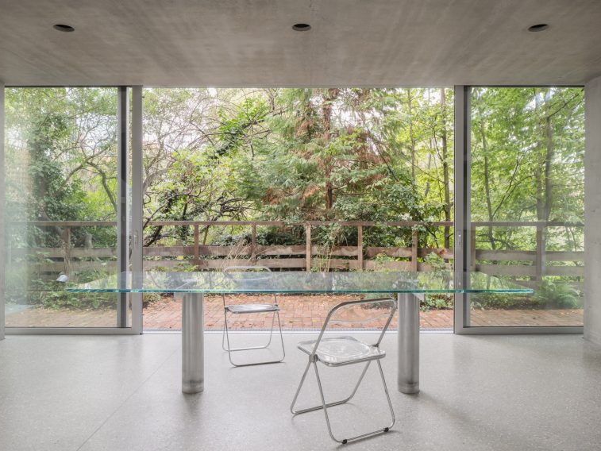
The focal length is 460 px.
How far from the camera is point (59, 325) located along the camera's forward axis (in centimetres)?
454

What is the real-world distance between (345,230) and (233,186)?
1.97 metres

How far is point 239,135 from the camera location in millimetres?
7601

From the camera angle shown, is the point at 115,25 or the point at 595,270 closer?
the point at 115,25

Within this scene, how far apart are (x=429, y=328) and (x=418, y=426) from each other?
2.60 meters

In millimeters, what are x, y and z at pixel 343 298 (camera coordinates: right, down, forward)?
(628, 1077, 6691)

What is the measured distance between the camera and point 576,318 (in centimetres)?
457

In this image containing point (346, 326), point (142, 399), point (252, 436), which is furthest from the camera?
point (346, 326)

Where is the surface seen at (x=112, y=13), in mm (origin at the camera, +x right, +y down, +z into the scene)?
(-1191, -1339, 2865)

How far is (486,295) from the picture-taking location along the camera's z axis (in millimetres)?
4661

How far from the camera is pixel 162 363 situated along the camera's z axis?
365cm

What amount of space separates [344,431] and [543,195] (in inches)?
133

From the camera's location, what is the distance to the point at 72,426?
98.8 inches

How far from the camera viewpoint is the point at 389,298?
2540 millimetres

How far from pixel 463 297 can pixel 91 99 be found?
4238mm

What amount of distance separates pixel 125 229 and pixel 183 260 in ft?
7.55

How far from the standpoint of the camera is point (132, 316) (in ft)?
14.9

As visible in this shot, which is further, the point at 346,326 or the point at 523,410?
the point at 346,326

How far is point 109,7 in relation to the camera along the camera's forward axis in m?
2.78

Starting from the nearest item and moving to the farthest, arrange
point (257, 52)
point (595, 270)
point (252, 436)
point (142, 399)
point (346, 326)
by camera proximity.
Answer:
point (252, 436), point (142, 399), point (257, 52), point (595, 270), point (346, 326)

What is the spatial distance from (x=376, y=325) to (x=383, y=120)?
361 cm

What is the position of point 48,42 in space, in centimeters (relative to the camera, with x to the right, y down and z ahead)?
(-186, -135, 334)

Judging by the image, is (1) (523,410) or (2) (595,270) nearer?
(1) (523,410)
